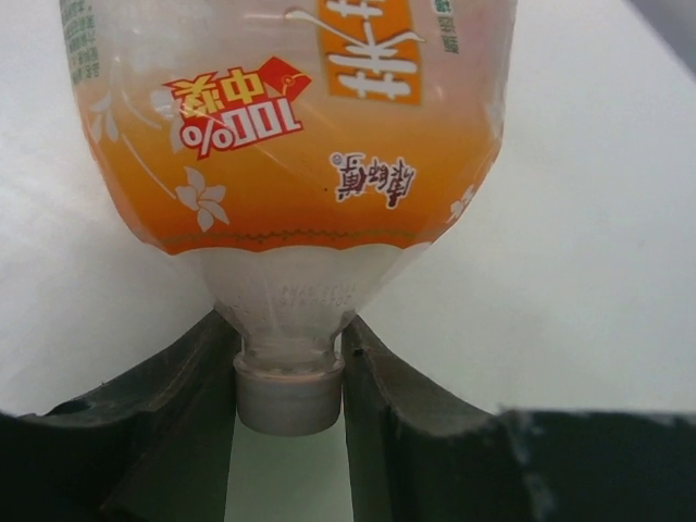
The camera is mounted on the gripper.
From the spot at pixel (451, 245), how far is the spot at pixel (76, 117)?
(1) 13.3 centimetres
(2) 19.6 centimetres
1

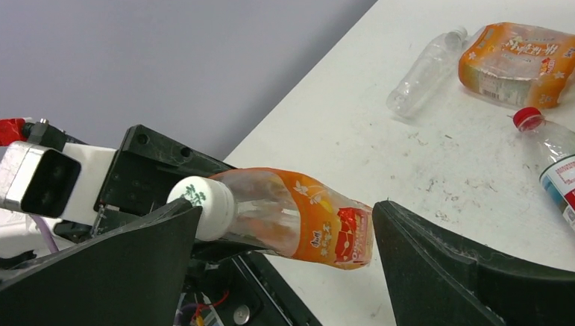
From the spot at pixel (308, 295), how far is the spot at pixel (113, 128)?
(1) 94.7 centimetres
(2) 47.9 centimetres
2

